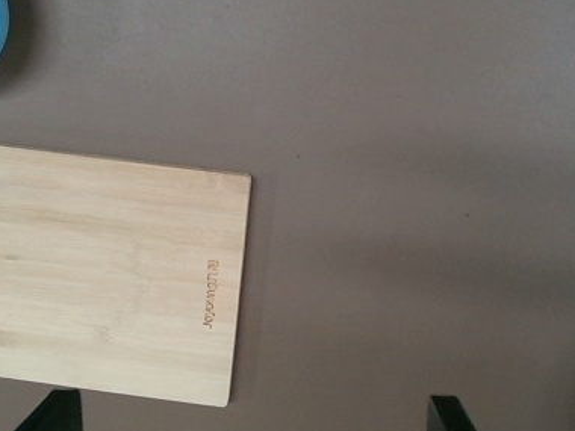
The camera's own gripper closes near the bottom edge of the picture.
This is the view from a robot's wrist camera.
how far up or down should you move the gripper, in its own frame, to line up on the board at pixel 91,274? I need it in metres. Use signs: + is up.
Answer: -0.039
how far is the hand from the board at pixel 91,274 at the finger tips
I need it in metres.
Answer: 0.439
